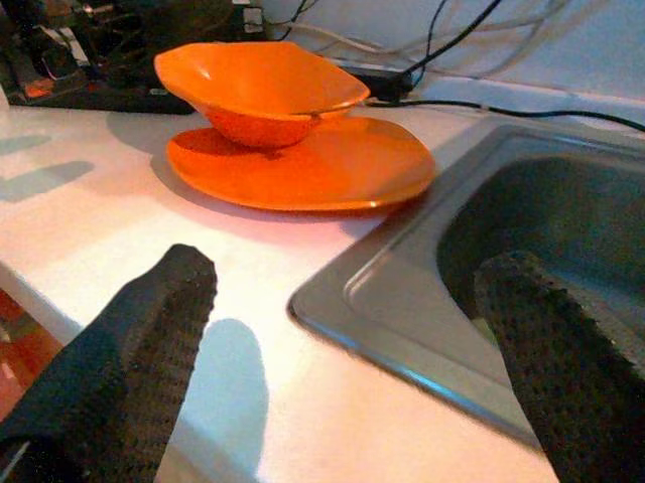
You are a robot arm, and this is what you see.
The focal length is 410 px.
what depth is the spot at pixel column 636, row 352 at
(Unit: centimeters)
6.2 cm
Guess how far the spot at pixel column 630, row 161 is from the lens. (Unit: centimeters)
41.0 cm
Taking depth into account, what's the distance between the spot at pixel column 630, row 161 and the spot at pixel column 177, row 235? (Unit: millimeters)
441 mm
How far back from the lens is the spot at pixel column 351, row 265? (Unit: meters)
0.240 m
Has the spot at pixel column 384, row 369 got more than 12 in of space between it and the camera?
no
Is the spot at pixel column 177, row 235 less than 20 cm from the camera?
no
